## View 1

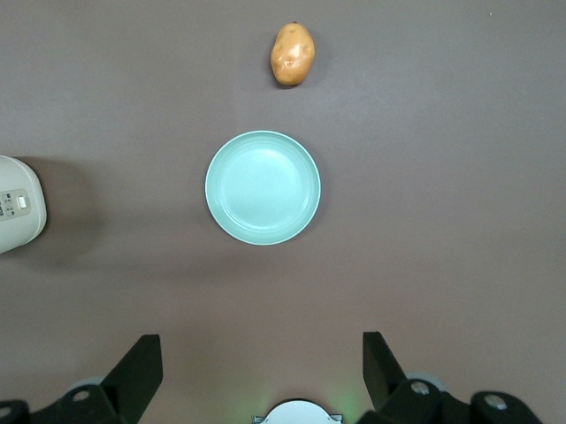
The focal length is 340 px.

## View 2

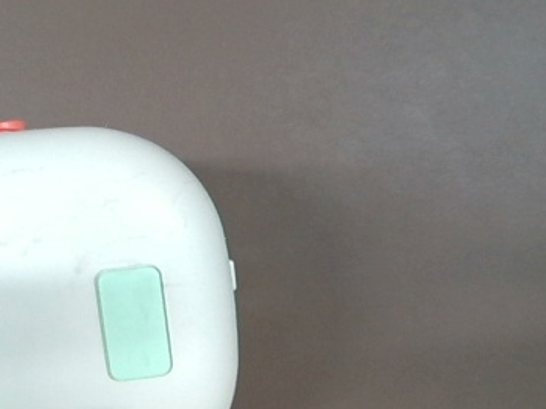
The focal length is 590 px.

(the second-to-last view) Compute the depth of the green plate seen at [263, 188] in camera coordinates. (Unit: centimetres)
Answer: 59.8 cm
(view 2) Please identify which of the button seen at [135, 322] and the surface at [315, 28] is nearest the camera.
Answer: The button seen at [135, 322]
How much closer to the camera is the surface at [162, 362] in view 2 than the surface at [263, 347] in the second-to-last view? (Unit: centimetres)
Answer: 43.9 cm
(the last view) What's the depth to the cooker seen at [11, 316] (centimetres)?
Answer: 22.0 cm
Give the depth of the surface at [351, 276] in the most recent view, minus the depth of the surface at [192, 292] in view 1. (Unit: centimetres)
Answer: -22.4 cm
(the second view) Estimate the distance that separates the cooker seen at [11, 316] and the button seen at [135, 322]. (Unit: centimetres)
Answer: 4.9 cm
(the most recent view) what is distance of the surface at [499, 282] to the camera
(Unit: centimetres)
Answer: 43.0 cm
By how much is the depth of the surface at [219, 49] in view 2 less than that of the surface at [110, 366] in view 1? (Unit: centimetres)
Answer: 26.3 cm
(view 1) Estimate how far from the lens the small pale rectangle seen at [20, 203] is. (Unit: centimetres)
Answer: 53.9 cm
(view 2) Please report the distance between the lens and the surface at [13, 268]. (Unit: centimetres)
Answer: 22.0 cm
